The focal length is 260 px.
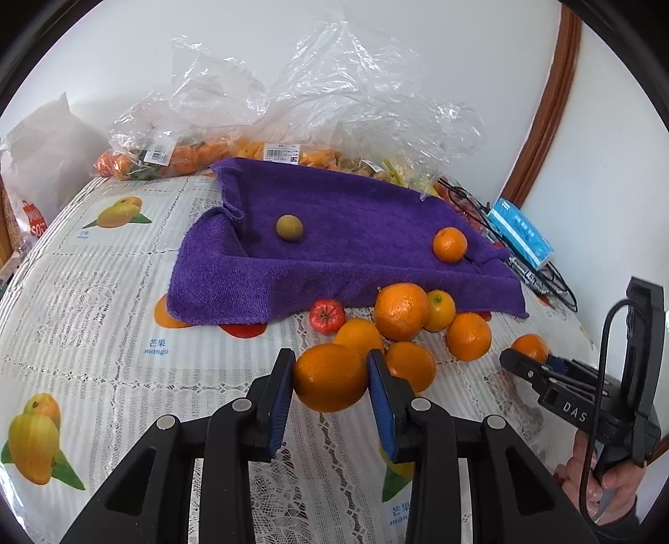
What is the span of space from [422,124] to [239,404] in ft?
1.138

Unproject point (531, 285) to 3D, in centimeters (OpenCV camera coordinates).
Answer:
(34.7, -0.8, 34.4)

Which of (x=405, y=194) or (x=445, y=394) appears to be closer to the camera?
(x=445, y=394)

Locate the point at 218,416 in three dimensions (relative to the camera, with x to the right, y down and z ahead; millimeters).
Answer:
(-34, 39, 67)

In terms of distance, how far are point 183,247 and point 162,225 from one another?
3.68 inches

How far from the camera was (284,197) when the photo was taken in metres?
0.295

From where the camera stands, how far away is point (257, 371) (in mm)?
143

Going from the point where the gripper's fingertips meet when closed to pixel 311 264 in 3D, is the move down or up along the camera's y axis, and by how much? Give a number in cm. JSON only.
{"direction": "up", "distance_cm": 5.1}

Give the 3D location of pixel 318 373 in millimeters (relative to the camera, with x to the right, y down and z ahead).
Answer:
(-5, 33, 99)

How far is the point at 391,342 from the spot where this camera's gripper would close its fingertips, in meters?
0.073

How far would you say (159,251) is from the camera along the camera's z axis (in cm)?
18.4

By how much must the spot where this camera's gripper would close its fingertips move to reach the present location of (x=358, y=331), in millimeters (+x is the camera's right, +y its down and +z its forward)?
(17, -10, 22)

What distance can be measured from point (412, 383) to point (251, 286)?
114 millimetres

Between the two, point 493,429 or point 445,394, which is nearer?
point 493,429

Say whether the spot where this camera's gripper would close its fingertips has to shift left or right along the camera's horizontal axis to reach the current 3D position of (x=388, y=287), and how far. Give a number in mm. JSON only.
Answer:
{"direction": "right", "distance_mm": 42}

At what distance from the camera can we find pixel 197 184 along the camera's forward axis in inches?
10.80

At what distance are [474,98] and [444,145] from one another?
377 millimetres

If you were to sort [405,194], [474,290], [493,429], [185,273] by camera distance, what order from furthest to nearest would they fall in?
[405,194] → [474,290] → [185,273] → [493,429]

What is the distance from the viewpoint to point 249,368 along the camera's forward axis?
143mm

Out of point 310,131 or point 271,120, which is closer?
point 271,120

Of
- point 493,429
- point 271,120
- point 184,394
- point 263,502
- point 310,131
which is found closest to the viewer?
point 493,429

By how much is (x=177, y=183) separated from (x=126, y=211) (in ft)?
0.277

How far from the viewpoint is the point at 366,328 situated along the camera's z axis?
6.10 inches

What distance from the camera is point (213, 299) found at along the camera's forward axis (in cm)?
15.0

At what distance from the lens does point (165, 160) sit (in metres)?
0.247

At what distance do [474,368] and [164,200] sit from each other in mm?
362

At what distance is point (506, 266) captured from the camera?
0.273 metres
